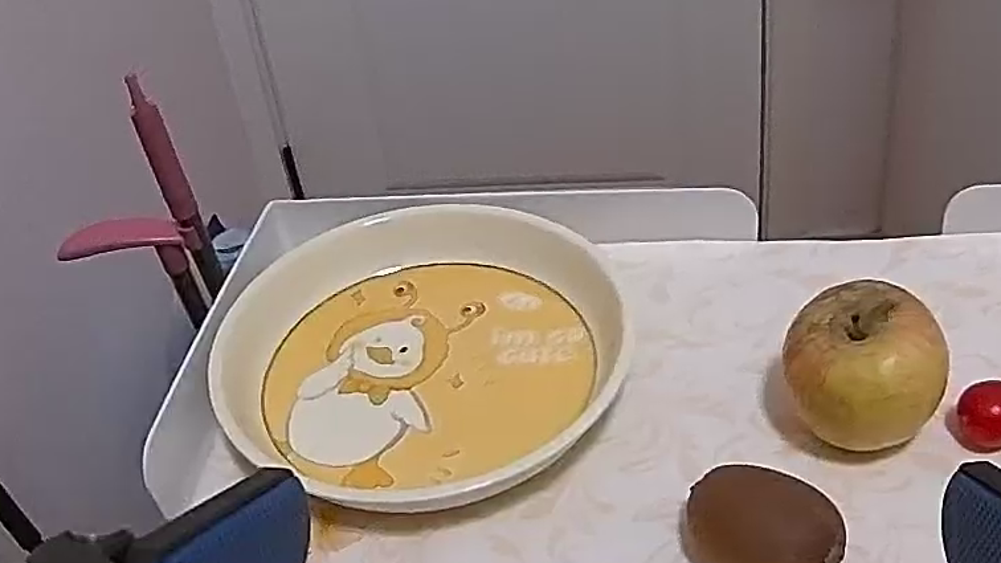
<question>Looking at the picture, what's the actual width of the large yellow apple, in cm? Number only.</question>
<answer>6.8</answer>
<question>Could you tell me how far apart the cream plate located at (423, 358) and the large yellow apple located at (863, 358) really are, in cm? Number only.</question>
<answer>21.4</answer>
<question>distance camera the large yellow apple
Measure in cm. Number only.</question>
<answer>39.3</answer>
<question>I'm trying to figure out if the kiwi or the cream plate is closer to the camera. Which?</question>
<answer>kiwi</answer>
